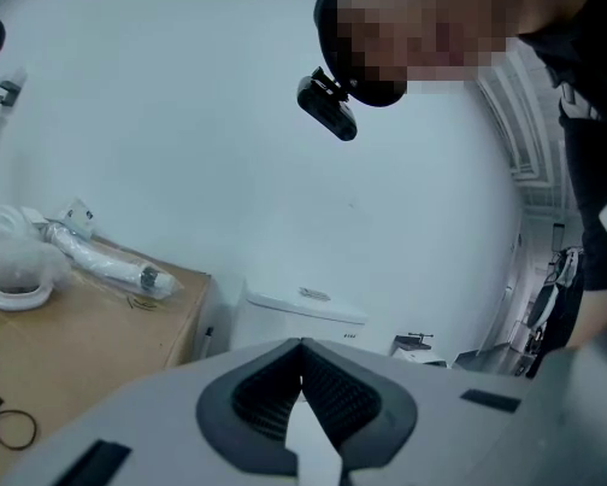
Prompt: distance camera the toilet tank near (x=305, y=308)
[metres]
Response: The depth of the toilet tank near (x=305, y=308) is 0.408 m.

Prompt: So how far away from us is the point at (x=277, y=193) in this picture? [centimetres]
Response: Seen from the camera, the point at (x=277, y=193) lies at a depth of 56.9 cm.

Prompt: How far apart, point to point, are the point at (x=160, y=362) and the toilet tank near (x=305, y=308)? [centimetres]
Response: The real-world distance between the point at (x=160, y=362) and the toilet tank near (x=305, y=308) is approximately 30.5 cm.

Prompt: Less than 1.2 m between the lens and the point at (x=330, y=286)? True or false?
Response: true

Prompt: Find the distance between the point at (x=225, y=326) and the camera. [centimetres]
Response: The point at (x=225, y=326) appears at a camera distance of 55.8 cm.

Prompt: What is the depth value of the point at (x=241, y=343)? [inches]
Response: Relative to the camera, the point at (x=241, y=343) sits at a depth of 14.6 in.

